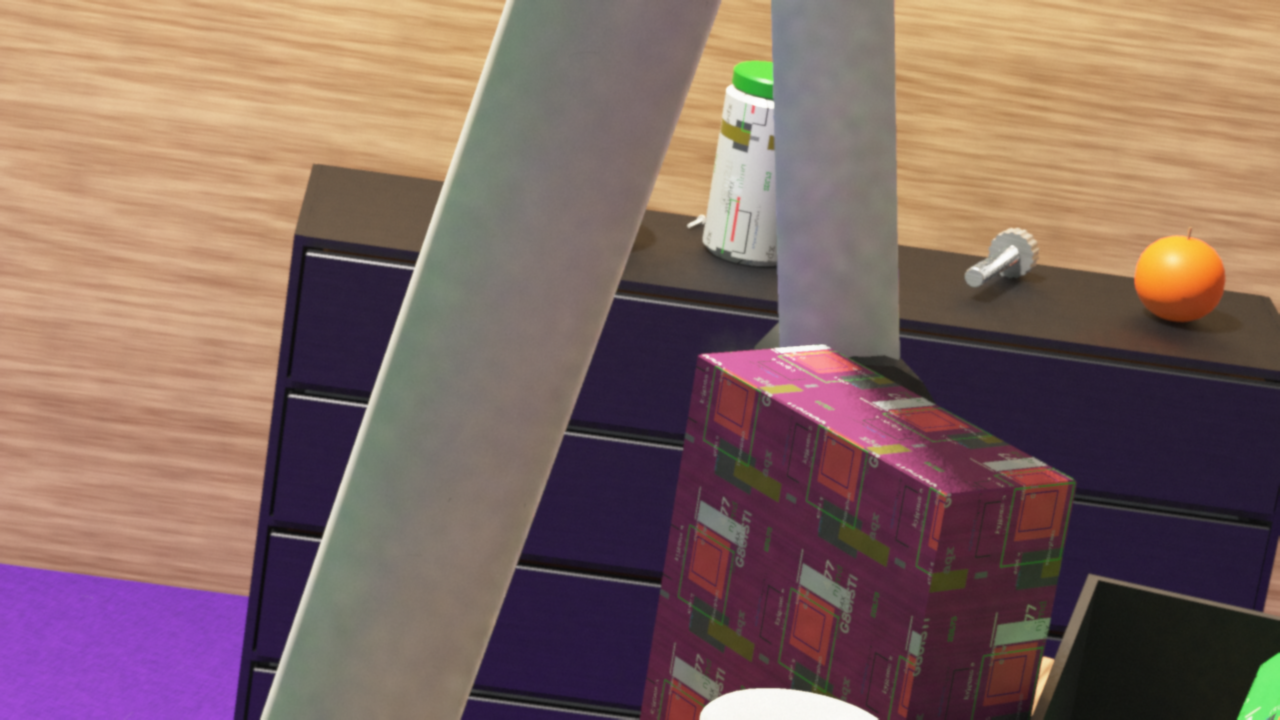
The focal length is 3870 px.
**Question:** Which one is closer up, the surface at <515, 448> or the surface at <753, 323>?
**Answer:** surface at <515, 448>

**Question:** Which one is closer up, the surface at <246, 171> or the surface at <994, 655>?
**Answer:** surface at <994, 655>

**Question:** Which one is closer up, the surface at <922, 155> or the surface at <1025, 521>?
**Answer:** surface at <1025, 521>

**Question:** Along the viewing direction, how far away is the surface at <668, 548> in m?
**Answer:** 1.53

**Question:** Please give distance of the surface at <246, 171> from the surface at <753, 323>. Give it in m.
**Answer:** 0.84

